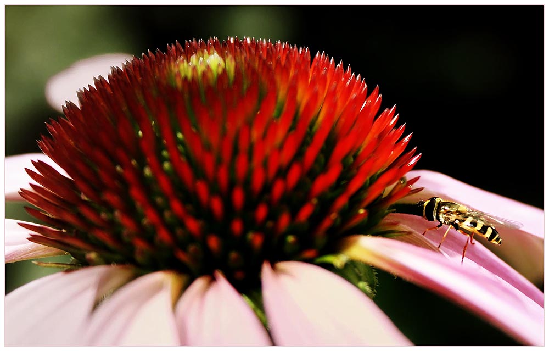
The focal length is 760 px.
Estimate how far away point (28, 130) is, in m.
0.09
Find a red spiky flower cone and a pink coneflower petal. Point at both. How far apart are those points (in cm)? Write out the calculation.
Red spiky flower cone: pixel (218, 162), depth ≈ 7.5 cm
Pink coneflower petal: pixel (455, 285), depth ≈ 7.0 cm
Gap across the image ≈ 2.5 cm
Depth gap = 7.5 - 7.0 = 0.5 cm
Total distance = √(gap across the image² + depth gap²) = √(2.5² + 0.5²) = 2.5 cm
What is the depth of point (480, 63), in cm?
9.8
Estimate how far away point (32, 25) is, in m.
0.09
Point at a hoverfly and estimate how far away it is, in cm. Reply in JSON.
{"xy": [464, 220], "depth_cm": 8.3}
